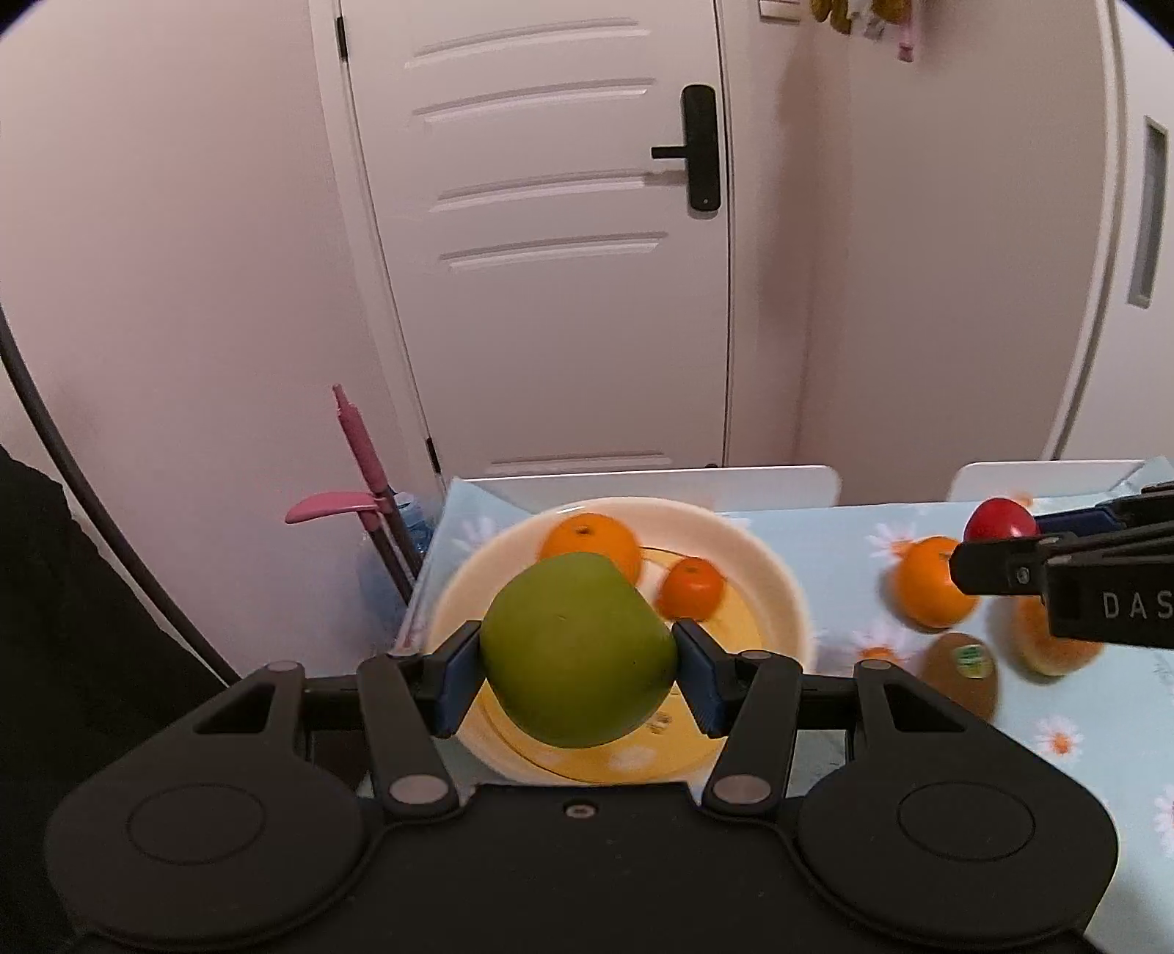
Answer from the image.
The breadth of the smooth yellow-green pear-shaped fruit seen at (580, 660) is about 44 mm.
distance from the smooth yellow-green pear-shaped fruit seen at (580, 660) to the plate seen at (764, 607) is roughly 210 mm
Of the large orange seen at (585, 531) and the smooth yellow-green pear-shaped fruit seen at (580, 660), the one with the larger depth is the large orange.
